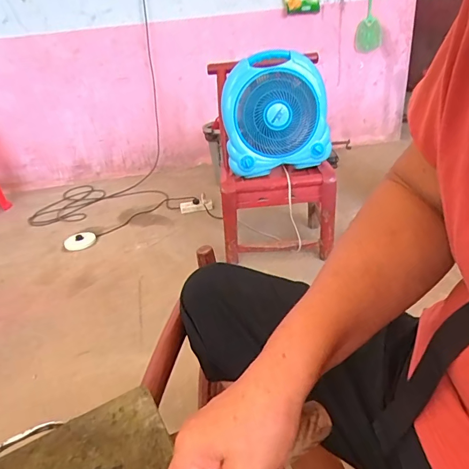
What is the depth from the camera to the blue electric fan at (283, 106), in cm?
129.5
